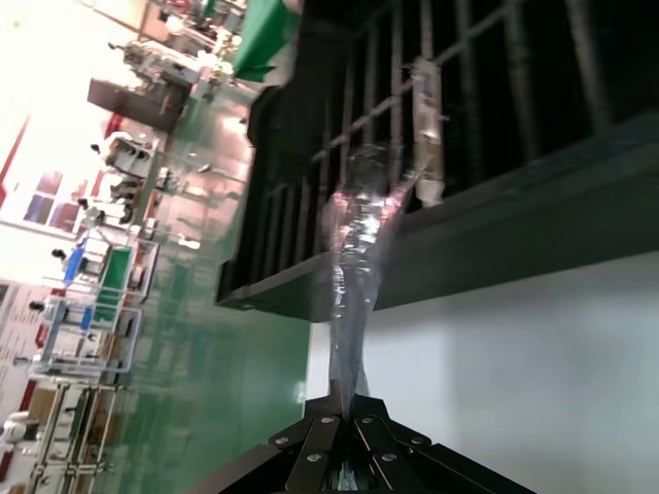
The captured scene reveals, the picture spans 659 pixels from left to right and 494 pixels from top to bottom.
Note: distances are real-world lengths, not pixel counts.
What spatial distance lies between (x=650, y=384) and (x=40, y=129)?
7.829 m

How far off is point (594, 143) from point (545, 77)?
96 millimetres

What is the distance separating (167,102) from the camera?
6522mm

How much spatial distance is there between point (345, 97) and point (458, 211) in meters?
0.273

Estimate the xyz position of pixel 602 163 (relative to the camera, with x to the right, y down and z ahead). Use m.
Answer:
(0.127, -0.038, 0.183)

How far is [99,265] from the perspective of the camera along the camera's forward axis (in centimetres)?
581.6

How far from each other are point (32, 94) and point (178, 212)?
3.104 metres

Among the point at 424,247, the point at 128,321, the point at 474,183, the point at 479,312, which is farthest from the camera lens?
the point at 128,321

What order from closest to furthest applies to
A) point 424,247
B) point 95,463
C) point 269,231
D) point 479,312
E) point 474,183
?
point 474,183 → point 424,247 → point 479,312 → point 269,231 → point 95,463

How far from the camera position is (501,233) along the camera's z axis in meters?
0.267

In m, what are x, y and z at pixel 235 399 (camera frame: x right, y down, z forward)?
(-0.642, 1.087, 2.827)

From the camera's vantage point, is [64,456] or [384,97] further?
[64,456]

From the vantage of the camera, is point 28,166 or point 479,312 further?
point 28,166

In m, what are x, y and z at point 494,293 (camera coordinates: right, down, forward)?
(0.158, 0.046, 0.380)

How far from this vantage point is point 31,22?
6.207 m

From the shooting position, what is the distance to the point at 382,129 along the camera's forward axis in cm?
38.7

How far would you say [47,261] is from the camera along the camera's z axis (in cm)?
612.1

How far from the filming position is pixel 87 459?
513.9 centimetres

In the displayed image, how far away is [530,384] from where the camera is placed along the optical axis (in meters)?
0.328

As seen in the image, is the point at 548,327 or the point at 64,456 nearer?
the point at 548,327

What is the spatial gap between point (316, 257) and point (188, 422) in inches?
144.53

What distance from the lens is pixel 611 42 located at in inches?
9.20

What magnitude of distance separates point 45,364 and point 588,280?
6.680 meters
